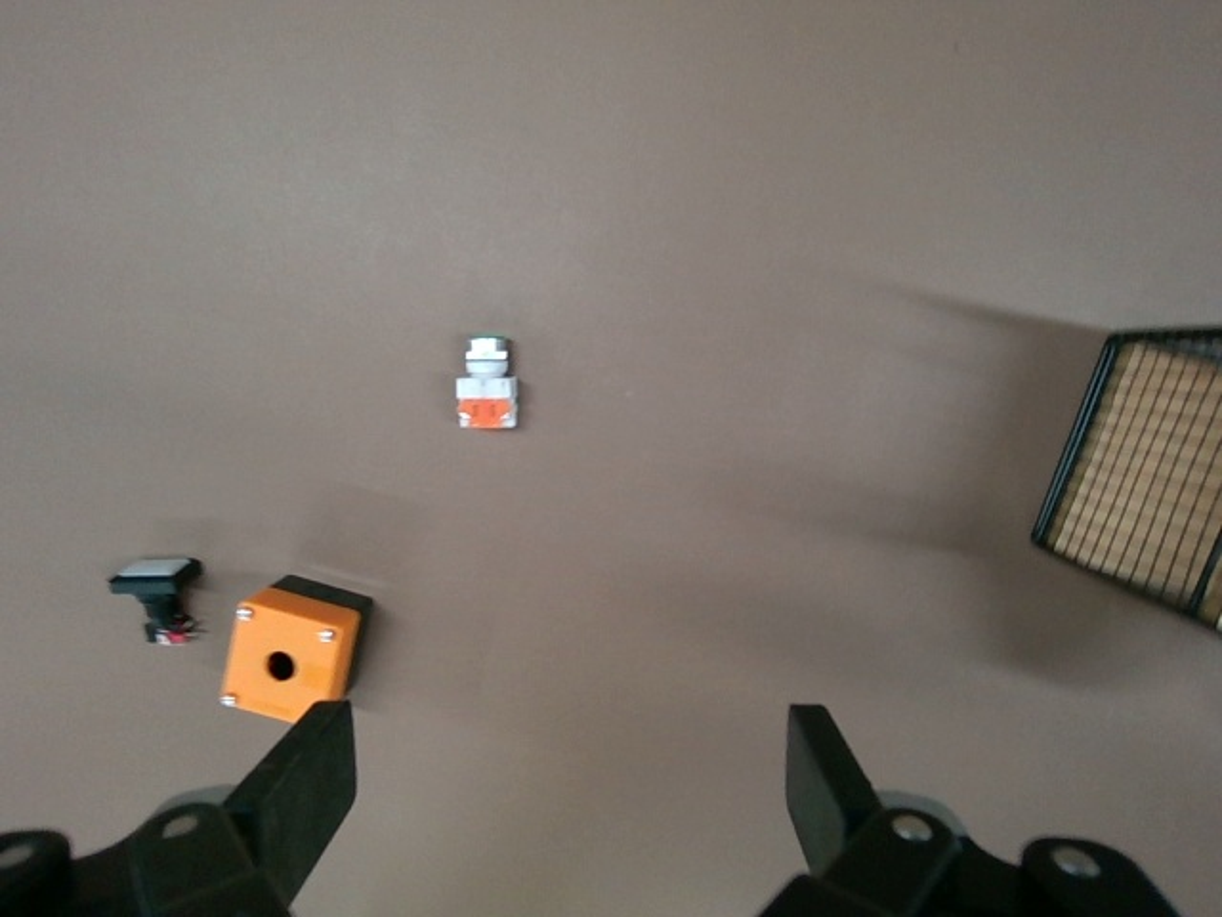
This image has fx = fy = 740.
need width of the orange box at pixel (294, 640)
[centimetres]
Looks like 8.2 centimetres.

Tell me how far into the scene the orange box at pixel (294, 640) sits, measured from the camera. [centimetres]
Looks like 50.0 centimetres.

